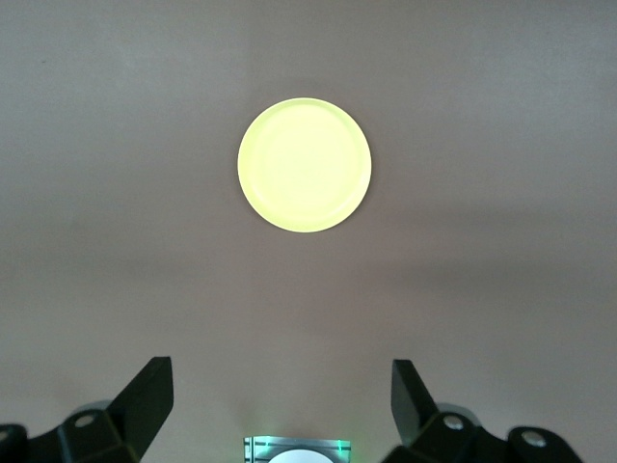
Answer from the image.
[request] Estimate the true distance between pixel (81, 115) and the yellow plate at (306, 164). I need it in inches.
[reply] 12.7
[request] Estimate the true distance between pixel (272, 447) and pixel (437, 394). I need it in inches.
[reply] 12.4
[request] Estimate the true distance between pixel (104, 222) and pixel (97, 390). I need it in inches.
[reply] 12.4
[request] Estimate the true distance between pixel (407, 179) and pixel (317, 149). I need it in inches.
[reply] 5.3
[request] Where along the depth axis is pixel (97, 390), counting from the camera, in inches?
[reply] 25.8
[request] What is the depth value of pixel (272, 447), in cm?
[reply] 68.3
